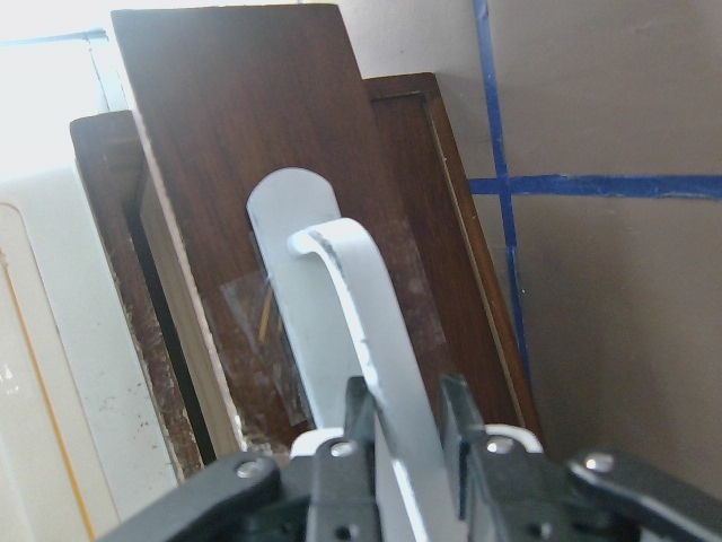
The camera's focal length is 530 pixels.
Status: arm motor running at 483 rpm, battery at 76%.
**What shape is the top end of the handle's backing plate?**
Rounded, like a half circle

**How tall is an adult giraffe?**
An adult giraffe is usually about 4.5 to 5.5 metres tall.

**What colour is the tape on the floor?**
The tape on the floor is blue.

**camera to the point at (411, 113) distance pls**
31.1 cm.

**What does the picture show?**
A robot gripper is at a white handle mounted on the dark brown wooden front of a partly open drawer, with blue tape lines on the floor beside it.

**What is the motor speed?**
483 rpm

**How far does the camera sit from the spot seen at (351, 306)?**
13.8 cm.

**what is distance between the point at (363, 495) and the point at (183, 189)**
10.5 cm.

